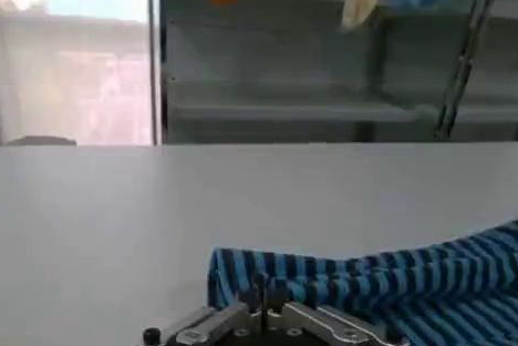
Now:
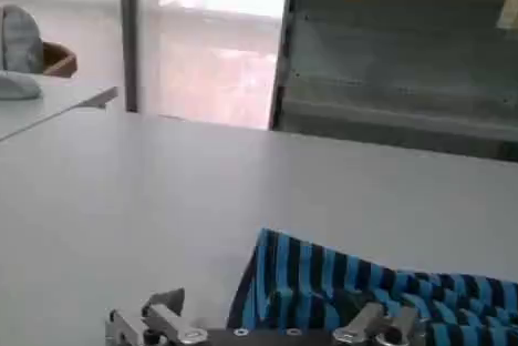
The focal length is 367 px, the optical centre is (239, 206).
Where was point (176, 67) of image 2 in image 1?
[35, 79]
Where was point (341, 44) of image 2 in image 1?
[209, 46]
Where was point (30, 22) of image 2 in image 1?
out of view
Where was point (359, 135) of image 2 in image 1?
[239, 130]
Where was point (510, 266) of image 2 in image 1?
[410, 237]
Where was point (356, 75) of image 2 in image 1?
[228, 74]
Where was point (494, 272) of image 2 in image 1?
[402, 245]
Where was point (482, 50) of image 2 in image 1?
[328, 44]
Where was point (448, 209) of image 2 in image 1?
[351, 196]
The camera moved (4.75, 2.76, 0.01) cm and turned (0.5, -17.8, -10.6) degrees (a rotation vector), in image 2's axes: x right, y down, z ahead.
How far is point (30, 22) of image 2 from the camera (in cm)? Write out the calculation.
In image 1: out of view, so can't triangulate
Depth ≈ 133.5 cm
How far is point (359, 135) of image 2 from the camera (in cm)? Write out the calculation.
In image 1: (239, 130)
Lens distortion: small
With the camera's turn undone = (239, 130) rotated by (-0.5, 17.8, 10.6) degrees = (371, 142)
Parallax in x = 371 - 359 = 12 px
Pixels from centre = 371 - 239 = 132 px
Depth = (focal length · move right - pixels from centre · move ahead) / parallax = (367 · 4.75 - 132 · 0.01) / 12 = (1743.25 - 1.32) / 12 = 1741.93 / 12 = 145.2 cm
